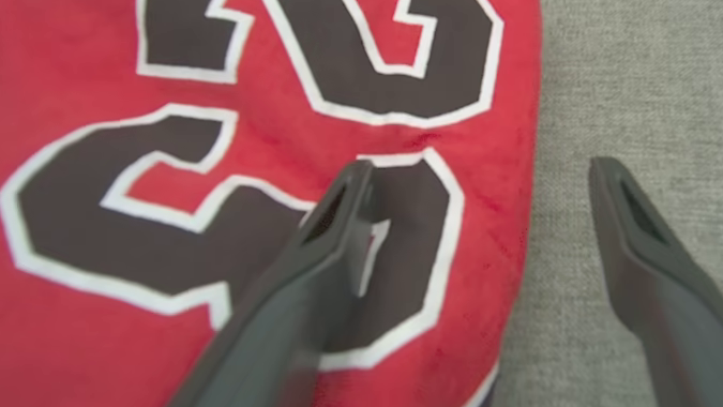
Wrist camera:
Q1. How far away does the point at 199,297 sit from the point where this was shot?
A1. Maybe 9.3 cm.

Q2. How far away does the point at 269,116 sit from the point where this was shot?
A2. Maybe 11.5 cm.

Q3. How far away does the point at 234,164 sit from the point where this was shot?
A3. Maybe 11.1 cm.

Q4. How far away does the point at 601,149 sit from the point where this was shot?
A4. Maybe 12.0 cm.

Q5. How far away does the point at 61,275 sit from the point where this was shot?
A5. Maybe 9.8 cm.

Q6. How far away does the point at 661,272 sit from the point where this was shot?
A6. Maybe 7.4 cm.

